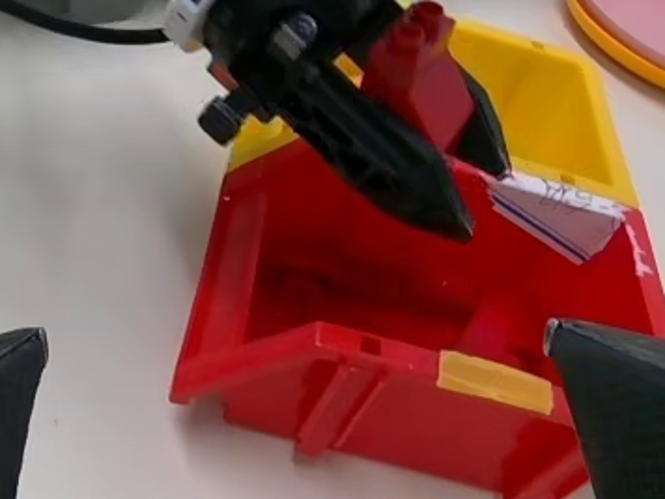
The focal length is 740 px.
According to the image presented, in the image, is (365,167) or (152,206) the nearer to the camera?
(365,167)

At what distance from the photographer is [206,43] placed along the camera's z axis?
22.5 cm

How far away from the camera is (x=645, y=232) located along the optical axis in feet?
1.023

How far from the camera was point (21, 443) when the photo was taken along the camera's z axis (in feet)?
0.282

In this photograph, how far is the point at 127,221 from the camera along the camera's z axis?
12.92 inches

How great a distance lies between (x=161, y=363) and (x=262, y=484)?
62mm

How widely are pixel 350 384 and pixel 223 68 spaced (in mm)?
106

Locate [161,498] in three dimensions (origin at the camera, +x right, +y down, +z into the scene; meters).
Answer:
(-0.059, 0.087, 0.247)

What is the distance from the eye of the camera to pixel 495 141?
276 millimetres

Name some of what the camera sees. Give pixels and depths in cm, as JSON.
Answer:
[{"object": "red block", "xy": [419, 62], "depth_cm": 22.0}]

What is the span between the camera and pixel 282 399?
253mm

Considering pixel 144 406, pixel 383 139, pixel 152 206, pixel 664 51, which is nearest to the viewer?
pixel 383 139

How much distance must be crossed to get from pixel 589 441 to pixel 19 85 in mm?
350

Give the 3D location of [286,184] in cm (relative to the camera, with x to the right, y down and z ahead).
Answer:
(-1.9, -2.7, 30.7)

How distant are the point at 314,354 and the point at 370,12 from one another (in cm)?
10.1

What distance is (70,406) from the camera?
0.849ft

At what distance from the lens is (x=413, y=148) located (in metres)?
0.224

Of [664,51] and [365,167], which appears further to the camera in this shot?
[664,51]
